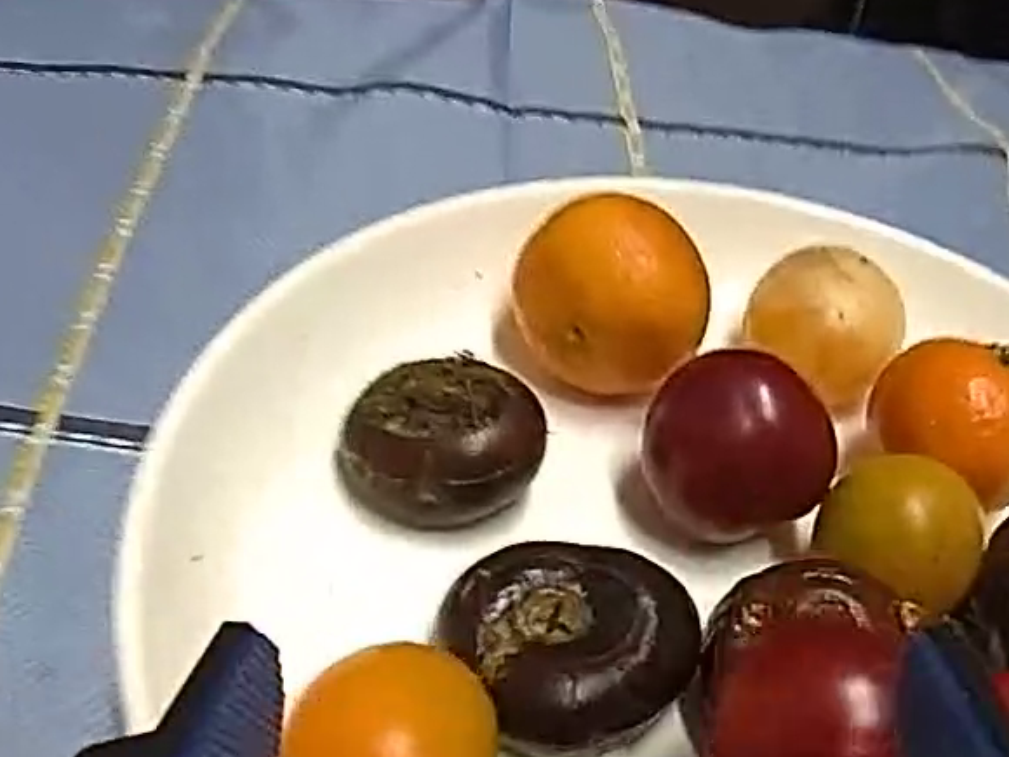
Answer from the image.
Q: Let me know whether the dark red round fruit @ column 733, row 439 exceeds 0.018 meters in width. Reply YES or NO.
A: YES
